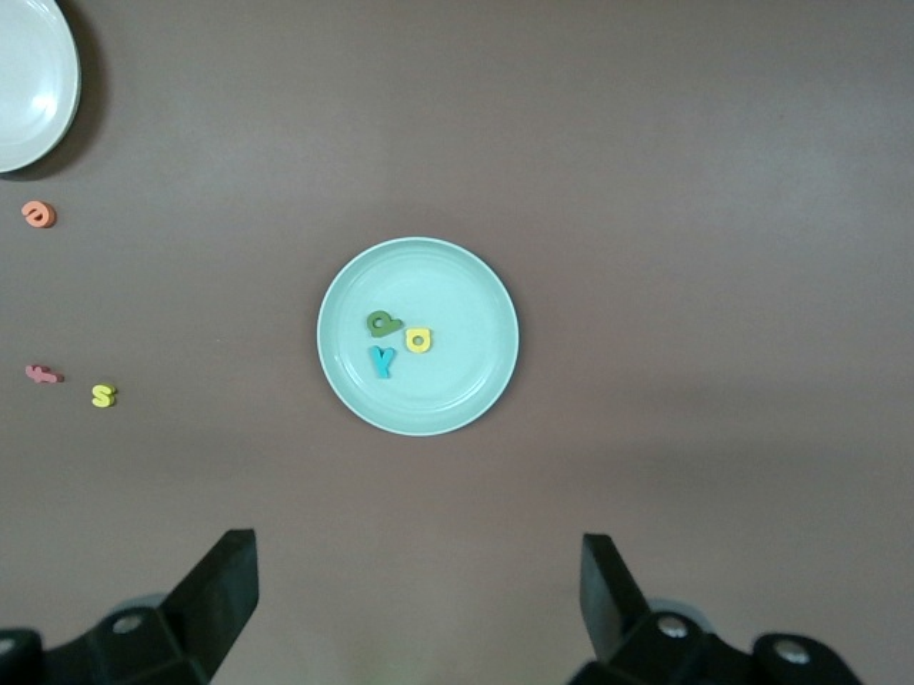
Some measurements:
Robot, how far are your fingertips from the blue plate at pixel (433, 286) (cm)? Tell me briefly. The blue plate at pixel (433, 286) is located 40.9 centimetres from the end effector's fingertips.
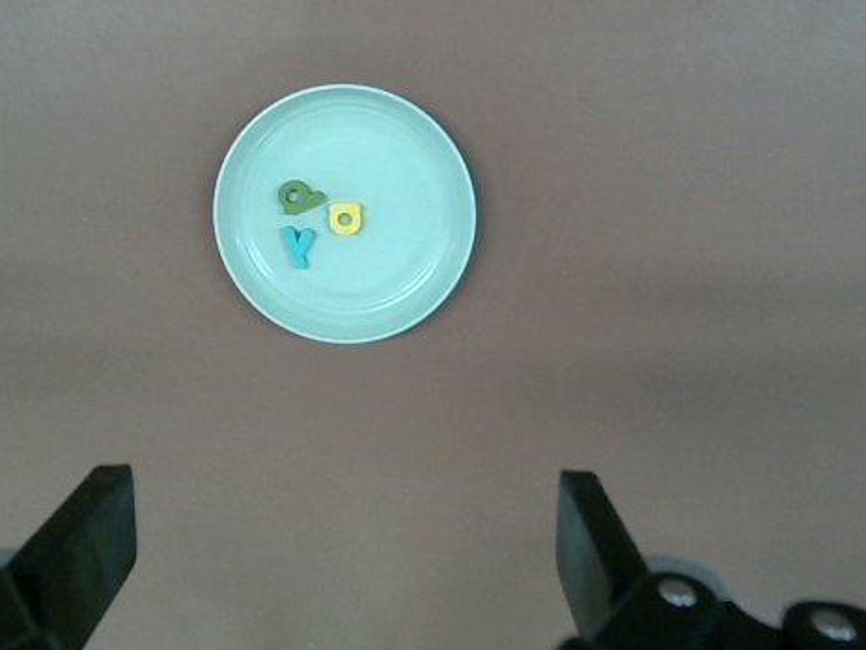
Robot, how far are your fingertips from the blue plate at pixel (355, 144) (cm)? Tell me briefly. The blue plate at pixel (355, 144) is located 41.2 centimetres from the end effector's fingertips.
